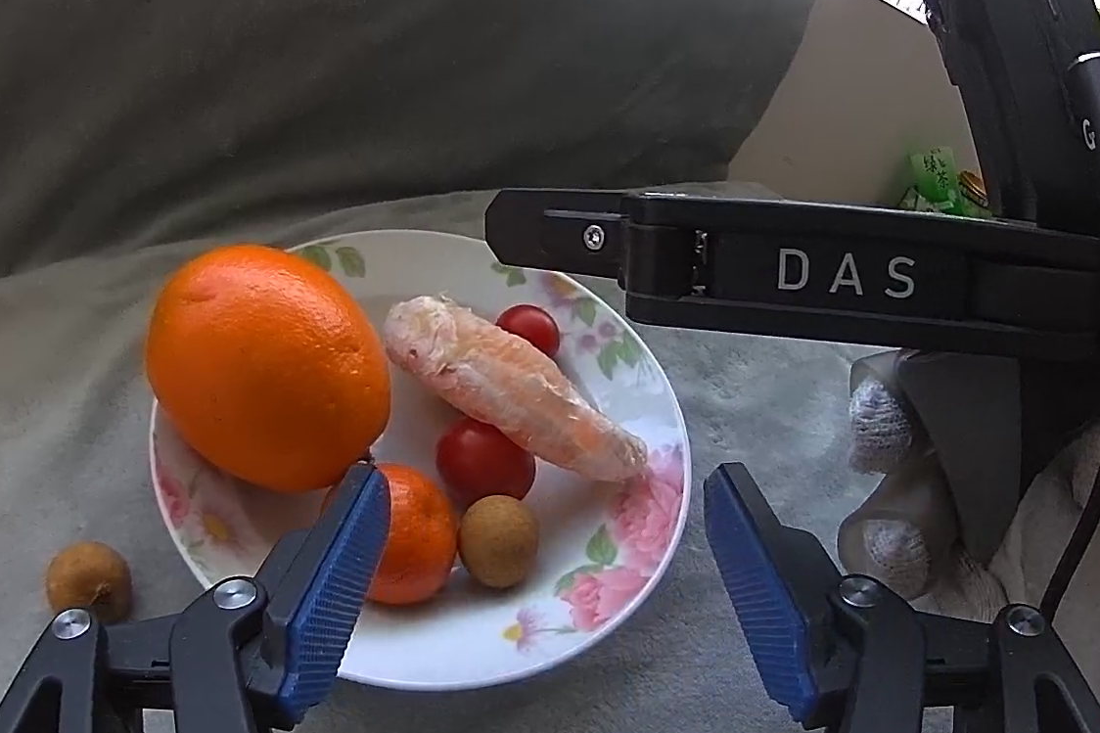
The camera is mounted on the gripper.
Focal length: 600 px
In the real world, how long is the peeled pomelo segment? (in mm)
101

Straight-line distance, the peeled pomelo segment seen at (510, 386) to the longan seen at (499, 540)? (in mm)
46

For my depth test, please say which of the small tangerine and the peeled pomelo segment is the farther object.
peeled pomelo segment

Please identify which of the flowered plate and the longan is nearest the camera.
flowered plate

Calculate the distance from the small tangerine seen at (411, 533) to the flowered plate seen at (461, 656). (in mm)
35

